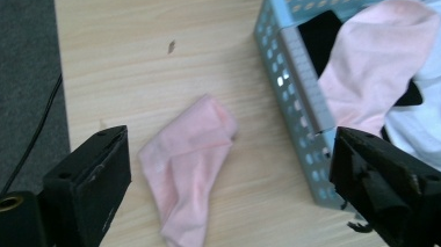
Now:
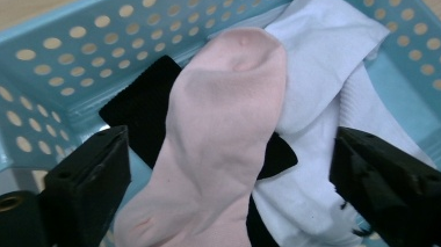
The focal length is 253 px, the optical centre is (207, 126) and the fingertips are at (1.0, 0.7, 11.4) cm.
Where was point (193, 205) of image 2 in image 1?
[353, 104]
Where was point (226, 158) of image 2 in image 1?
[381, 80]
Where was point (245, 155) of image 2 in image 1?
[395, 81]
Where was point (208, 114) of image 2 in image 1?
[368, 50]
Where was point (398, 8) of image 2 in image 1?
out of view
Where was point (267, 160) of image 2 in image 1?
[406, 91]
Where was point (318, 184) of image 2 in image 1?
[432, 125]
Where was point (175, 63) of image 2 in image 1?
[337, 18]
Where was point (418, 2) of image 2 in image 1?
out of view
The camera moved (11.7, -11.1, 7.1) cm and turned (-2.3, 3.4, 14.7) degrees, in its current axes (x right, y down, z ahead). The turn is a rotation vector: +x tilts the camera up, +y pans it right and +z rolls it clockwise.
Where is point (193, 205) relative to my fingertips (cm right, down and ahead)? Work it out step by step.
Same point in image 1: (353, 104)
Lens distortion: small
With the camera's turn undone = (353, 104) rotated by (2.3, -3.4, -14.7) degrees = (323, 61)
Shift in y = 61 - 205 = -144 px
Pixels from centre = 61 - 126 = -65 px
Depth = (focal length * move down - pixels from centre * move ahead) / shift = (253 * (-11.1) - (-65) * 7.1) / (-144) = (-2808.3 - (-461.5)) / (-144) = -2346.8 / (-144) = 16.3 cm
Right of the camera = (x - centre x) * depth / focal length = (193 - 207) * 16.3 / 253 = -0.9 cm
Down from the camera = (y - centre y) * depth / focal length = (205 - 126) * 16.3 / 253 = 5.1 cm
Offset = (right, down, depth) - fingertips = (-0.9, 5.1, 16.3) - (1.0, 0.7, 11.4) = (-1.9, 4.4, 4.9) cm
Between the fingers? no
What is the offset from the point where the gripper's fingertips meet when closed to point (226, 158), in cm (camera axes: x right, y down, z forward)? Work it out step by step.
Same point in image 1: (381, 80)
Lens distortion: small
With the camera's turn undone = (381, 80) rotated by (2.3, -3.4, -14.7) degrees = (344, 32)
Shift in y = 32 - 158 = -126 px
Pixels from centre = 32 - 126 = -94 px
Depth = (focal length * move down - pixels from centre * move ahead) / shift = (253 * (-11.1) - (-94) * 7.1) / (-126) = (-2808.3 - (-667.4)) / (-126) = -2140.9 / (-126) = 17.0 cm
Right of the camera = (x - centre x) * depth / focal length = (226 - 207) * 17.0 / 253 = 1.3 cm
Down from the camera = (y - centre y) * depth / focal length = (158 - 126) * 17.0 / 253 = 2.2 cm
Offset = (right, down, depth) - fingertips = (1.3, 2.2, 17.0) - (1.0, 0.7, 11.4) = (0.3, 1.5, 5.6) cm
Between the fingers? no
